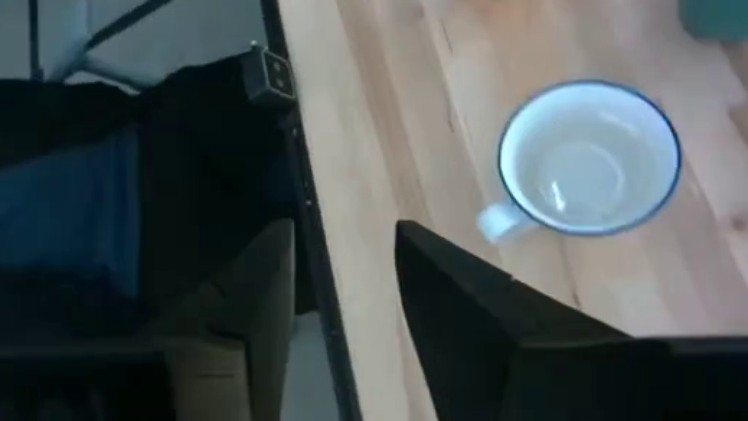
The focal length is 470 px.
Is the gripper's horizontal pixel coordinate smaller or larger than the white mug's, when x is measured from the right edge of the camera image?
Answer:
larger
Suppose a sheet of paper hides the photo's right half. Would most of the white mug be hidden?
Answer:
yes
